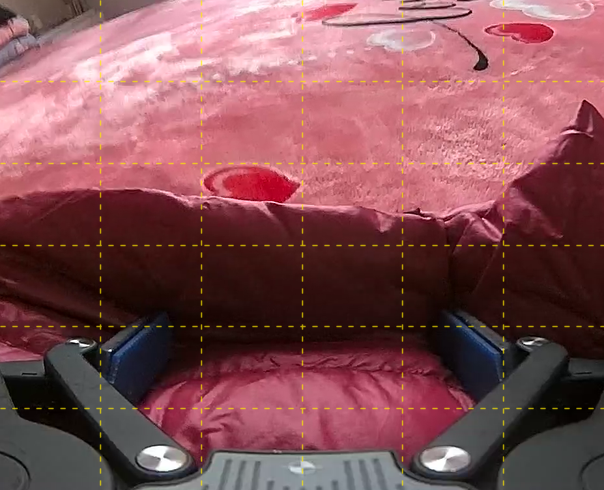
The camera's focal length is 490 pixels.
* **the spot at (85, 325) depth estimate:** 5.1 inches.
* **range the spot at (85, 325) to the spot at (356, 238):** 3.2 inches.
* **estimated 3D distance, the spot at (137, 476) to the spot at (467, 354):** 3.1 inches.
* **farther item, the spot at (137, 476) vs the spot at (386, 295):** The spot at (386, 295).
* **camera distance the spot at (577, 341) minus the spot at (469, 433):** 1.6 inches.
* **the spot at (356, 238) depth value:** 4.6 inches.
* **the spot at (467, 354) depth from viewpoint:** 4.2 inches.
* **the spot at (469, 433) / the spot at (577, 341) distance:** 2.4 inches.
